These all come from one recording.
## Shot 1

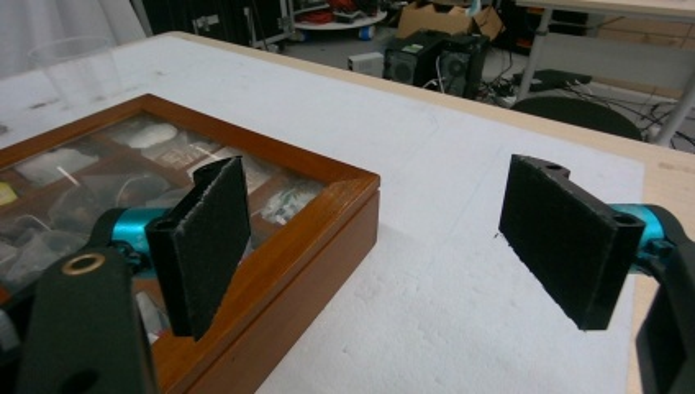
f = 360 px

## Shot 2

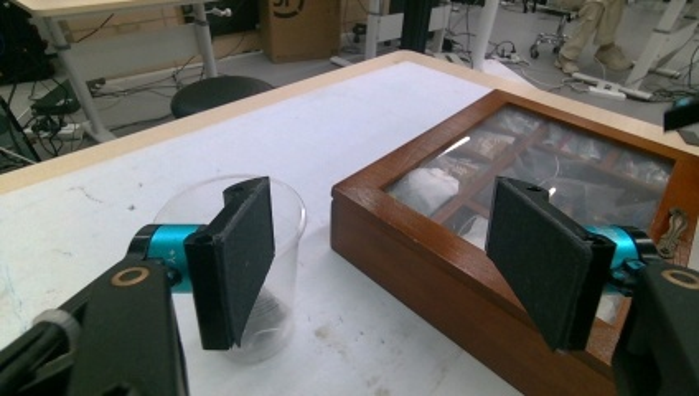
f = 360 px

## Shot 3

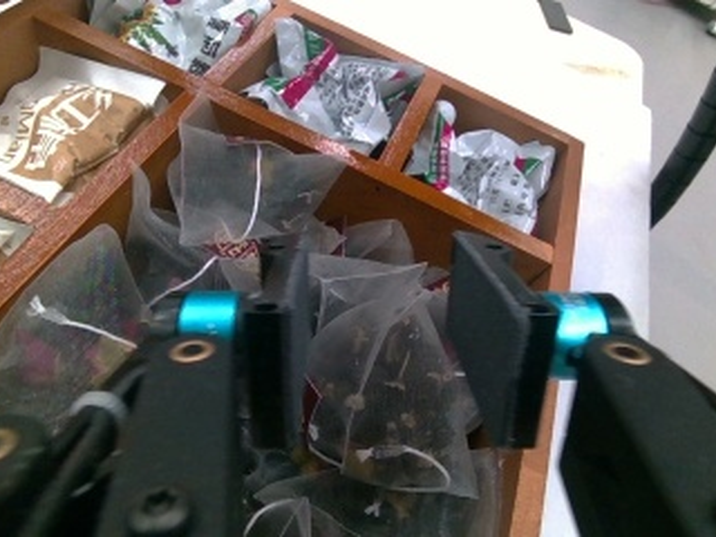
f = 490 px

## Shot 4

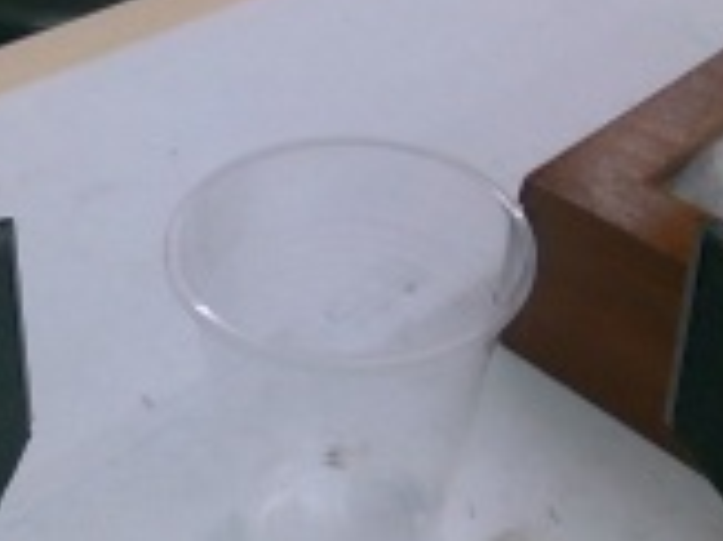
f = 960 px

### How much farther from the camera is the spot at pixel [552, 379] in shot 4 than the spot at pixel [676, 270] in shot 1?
22.1 centimetres.

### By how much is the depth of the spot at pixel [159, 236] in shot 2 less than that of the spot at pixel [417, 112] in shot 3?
9.2 centimetres.

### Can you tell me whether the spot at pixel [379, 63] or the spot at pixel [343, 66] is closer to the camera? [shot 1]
The spot at pixel [379, 63].

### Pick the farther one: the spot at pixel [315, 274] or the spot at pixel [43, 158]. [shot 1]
The spot at pixel [43, 158].

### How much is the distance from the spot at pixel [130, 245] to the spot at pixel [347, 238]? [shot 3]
6.5 centimetres.

